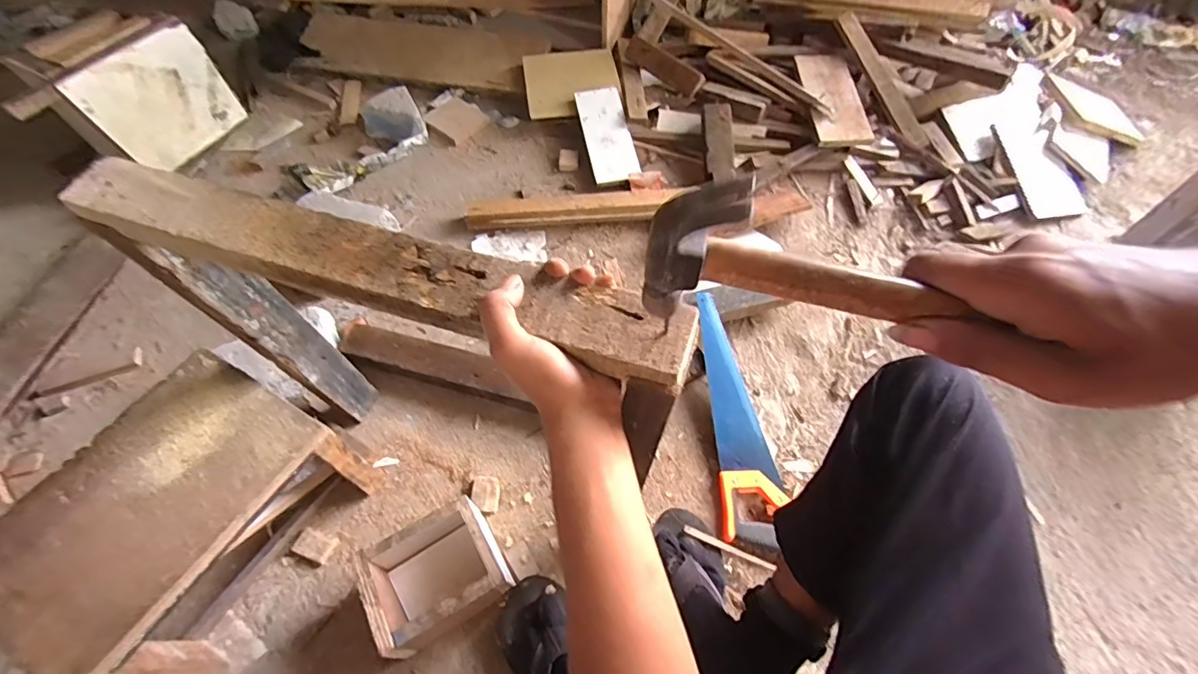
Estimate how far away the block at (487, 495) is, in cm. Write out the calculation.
Endpoints: (486, 475), (486, 514)
Real size ≈ 6.0 cm
Size in the image = 514 − 475 = 39 px
Focal length ≈ 510 px
Depth = focal length × real size / size in the image = 510 × 6.0 / 39 = 78.5 cm
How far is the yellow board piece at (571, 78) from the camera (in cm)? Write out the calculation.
Endpoints: (524, 84), (620, 84)
Real size ≈ 23.5 cm
Size in the image = 620 − 524 = 96 px
Depth = focal length × real size / size in the image = 510 × 23.5 / 96 = 124.8 cm
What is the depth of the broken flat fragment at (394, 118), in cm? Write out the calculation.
Endpoints: (363, 125), (419, 110)
Real size ≈ 13.7 cm
Size in the image = √((419 − 363)² + (125 − 110)²) = 58 px
Depth = focal length × real size / size in the image = 510 × 13.7 / 58 = 120.5 cm
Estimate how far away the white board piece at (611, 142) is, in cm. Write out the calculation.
Endpoints: (596, 89), (619, 184)
Real size ≈ 22.5 cm
Size in the image = √((619 − 596)² + (184 − 89)²) = 98 px
Depth = focal length × real size / size in the image = 510 × 22.5 / 98 = 117.1 cm
